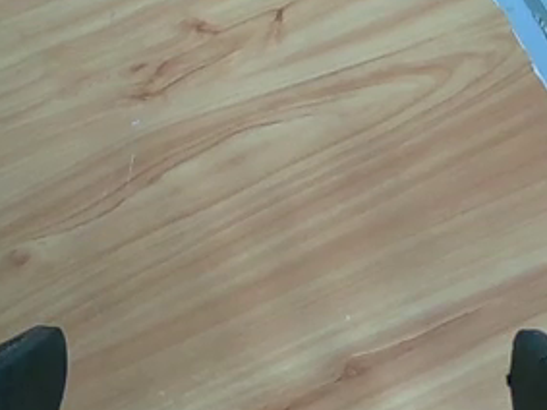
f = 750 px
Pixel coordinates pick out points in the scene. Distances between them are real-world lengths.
| the spot at pixel (505, 51) ↔ the spot at pixel (453, 4) distance | 3.5 centimeters |
| distant one of the spot at pixel (453, 4), the spot at pixel (350, 403) | The spot at pixel (453, 4) |
| the spot at pixel (155, 147) distance from viewpoint | 36.1 centimeters |
